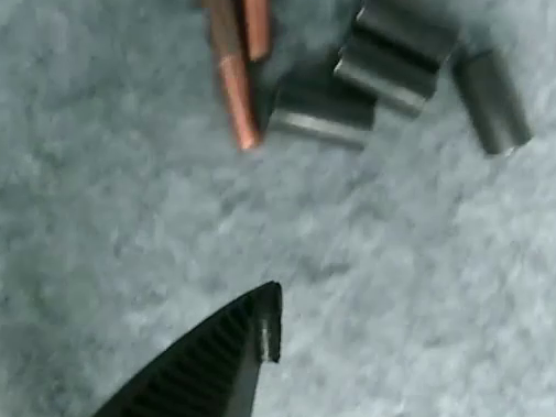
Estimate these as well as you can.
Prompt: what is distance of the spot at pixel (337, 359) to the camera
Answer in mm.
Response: 188 mm

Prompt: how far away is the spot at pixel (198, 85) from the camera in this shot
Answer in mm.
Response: 170 mm

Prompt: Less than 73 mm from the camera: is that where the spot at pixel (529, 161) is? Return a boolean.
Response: false

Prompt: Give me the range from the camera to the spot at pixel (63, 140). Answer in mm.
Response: 171 mm

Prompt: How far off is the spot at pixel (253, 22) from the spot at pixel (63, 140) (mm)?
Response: 74 mm

